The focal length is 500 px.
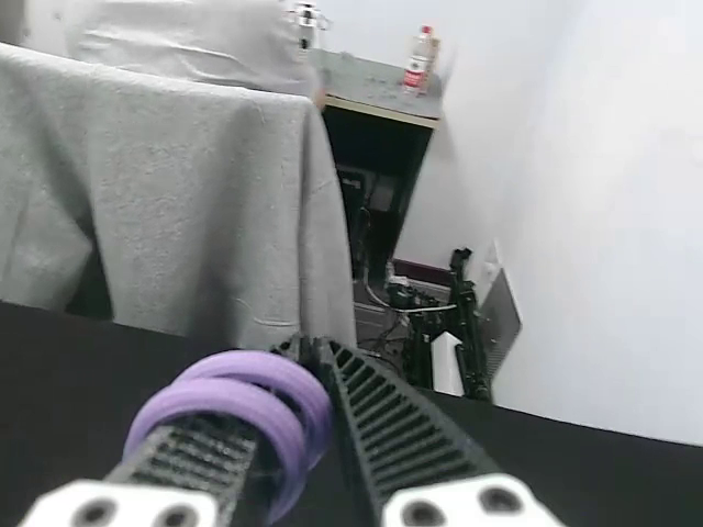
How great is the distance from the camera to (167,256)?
25.49 inches

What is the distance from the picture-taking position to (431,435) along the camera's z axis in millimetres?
94

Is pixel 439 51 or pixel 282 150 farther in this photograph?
pixel 439 51

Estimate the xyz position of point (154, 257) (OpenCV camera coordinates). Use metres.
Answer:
(-0.248, -0.002, 0.649)

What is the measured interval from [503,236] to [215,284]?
105.3cm

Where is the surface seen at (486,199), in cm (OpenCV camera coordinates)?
(49.1, -20.6, 172.7)

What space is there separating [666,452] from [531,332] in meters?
0.631

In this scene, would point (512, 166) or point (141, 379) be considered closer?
point (141, 379)

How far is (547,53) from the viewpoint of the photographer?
144.9 centimetres

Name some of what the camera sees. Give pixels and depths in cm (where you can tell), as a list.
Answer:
- white wall (615, 165)
- grey draped cloth (165, 165): 59.8 cm

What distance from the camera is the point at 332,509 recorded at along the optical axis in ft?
1.422

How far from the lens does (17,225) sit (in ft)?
2.007

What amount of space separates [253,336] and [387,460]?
0.663 meters

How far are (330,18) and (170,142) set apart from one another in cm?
139.5

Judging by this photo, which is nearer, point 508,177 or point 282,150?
point 282,150

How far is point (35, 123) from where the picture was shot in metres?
0.585

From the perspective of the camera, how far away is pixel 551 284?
1.137 metres

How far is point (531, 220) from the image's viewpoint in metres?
1.339
